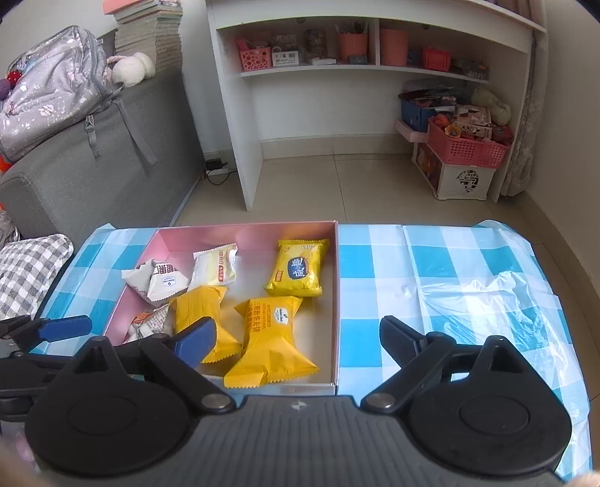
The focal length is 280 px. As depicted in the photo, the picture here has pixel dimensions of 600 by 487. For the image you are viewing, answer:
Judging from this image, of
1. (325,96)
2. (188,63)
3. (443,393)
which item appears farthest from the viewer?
(325,96)

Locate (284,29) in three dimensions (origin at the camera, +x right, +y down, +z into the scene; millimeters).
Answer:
(-46, -853, 799)

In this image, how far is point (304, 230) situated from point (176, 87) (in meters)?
0.901

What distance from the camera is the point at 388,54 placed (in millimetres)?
760

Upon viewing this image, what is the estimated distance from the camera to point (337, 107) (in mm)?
1085

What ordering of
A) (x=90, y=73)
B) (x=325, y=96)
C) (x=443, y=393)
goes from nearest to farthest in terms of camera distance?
(x=443, y=393) < (x=90, y=73) < (x=325, y=96)

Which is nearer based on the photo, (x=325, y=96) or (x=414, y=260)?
(x=414, y=260)

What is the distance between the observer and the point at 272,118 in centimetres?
112.1

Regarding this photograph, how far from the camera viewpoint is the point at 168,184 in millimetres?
854

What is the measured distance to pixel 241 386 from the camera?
0.198 metres

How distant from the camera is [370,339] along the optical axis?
270 mm

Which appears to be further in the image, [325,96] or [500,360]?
[325,96]

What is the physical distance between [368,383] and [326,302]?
0.333 ft

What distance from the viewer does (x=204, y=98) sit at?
988 millimetres

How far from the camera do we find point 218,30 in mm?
548

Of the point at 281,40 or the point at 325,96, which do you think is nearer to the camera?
the point at 281,40

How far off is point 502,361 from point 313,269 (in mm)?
241

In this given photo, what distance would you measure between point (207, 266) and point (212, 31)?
64.6cm

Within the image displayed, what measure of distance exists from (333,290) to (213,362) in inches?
5.97

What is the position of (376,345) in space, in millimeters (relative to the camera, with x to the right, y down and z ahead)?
(80, 92, 265)

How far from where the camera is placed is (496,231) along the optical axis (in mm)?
362

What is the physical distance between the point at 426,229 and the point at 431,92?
0.853 m

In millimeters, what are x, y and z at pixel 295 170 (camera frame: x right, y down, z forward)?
(-7, -358, 1153)
